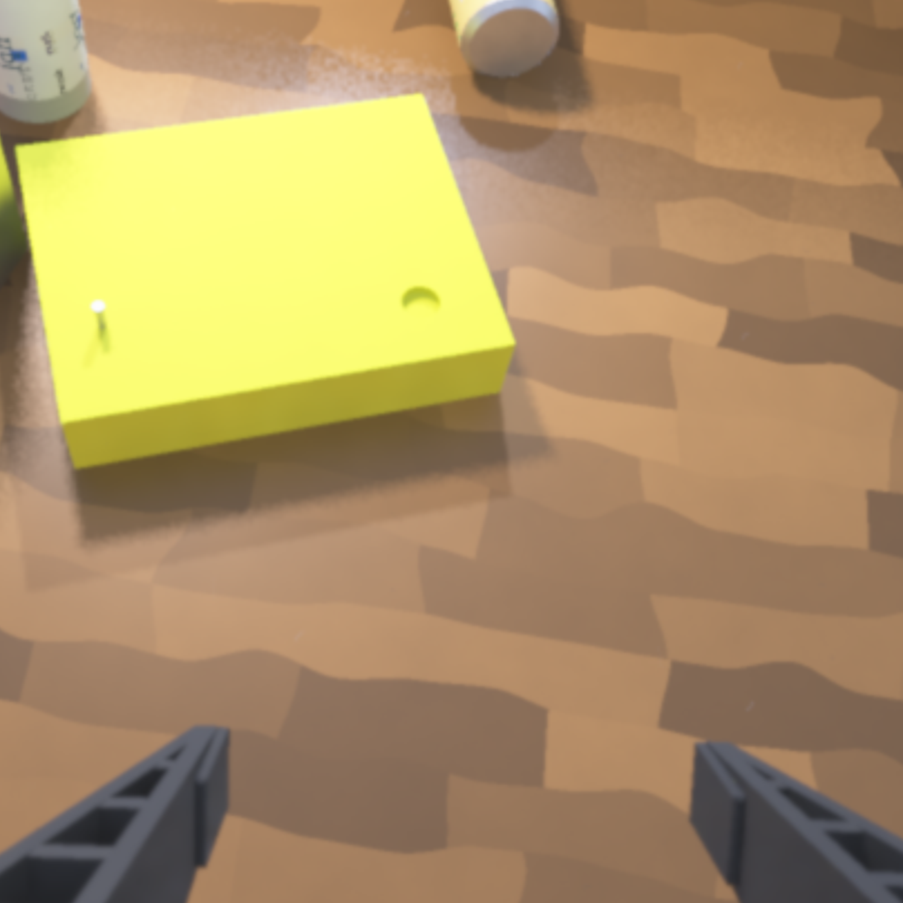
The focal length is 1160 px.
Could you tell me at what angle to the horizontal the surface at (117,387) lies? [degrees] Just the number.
0
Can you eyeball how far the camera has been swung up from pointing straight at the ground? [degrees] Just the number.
31
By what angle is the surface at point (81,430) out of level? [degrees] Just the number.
88
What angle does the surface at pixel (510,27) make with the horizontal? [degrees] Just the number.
90
